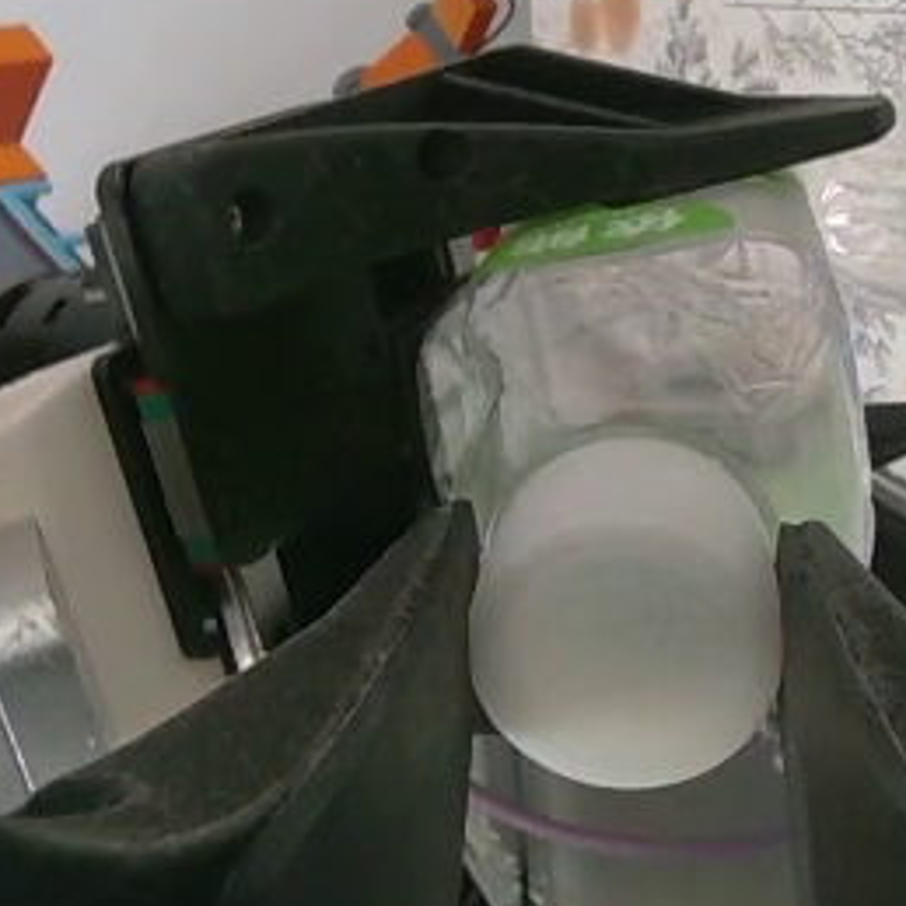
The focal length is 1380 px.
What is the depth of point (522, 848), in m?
1.017
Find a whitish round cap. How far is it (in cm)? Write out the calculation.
Position in the image: (627, 606)
Endpoints: (626, 439), (626, 788)
Size in the image = 788 − 439 = 349 px
True size ≈ 3.6 cm
Distance from the camera = focal length × true size ÷ size in the image = 1380 × 3.6 ÷ 349 = 14.2 cm
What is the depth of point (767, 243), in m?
0.190
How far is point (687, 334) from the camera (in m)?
0.190
